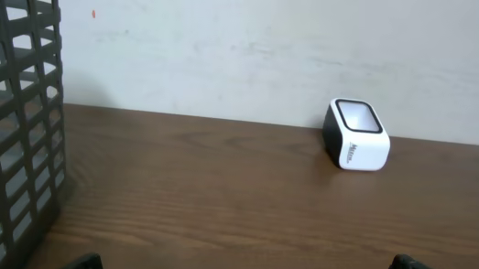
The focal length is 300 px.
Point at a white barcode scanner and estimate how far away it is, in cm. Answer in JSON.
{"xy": [356, 140], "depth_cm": 49.2}
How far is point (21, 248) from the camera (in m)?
0.256
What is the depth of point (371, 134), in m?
0.495
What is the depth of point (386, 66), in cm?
58.0
